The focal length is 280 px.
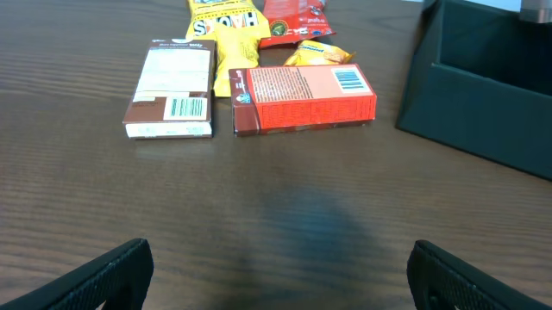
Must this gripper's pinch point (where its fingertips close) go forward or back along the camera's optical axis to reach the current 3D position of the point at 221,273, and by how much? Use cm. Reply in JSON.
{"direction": "forward", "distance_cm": 10.4}

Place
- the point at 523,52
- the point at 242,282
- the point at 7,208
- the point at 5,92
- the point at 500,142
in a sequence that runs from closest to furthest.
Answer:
1. the point at 242,282
2. the point at 7,208
3. the point at 500,142
4. the point at 5,92
5. the point at 523,52

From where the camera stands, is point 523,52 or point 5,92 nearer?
point 5,92

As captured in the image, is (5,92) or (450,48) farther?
(450,48)

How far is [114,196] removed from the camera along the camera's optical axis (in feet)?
0.76

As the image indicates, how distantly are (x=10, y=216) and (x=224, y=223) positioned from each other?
16.3cm

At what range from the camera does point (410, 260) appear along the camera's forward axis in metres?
0.10

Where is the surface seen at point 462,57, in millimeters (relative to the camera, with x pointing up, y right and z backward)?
(128, 240, -361)

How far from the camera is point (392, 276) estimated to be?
20.7cm

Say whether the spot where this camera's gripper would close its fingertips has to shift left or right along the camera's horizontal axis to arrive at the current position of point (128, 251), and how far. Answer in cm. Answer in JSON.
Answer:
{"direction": "left", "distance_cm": 4.3}

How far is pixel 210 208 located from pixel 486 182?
0.856 ft

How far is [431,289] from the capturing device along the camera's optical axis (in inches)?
3.23

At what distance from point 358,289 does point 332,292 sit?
19mm

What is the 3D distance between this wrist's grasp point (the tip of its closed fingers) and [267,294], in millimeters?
116

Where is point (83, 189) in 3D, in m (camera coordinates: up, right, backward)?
(-0.028, -0.163, -0.232)

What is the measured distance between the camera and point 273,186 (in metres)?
0.25

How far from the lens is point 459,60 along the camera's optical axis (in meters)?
0.36

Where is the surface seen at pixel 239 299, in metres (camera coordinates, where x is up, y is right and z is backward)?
(-0.098, -0.027, -0.190)

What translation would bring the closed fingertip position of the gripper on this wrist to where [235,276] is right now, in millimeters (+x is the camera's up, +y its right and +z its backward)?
(-53, -29, -103)

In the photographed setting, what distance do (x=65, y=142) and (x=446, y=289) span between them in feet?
1.02

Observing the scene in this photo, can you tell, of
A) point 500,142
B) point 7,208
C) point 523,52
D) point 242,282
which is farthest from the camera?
point 523,52

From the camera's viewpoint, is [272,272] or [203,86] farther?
[203,86]

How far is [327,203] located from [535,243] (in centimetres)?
17.7

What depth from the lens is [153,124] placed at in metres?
0.25

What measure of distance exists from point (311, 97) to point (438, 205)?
0.15 m

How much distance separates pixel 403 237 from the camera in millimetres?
227

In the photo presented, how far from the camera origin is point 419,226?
23.4 centimetres
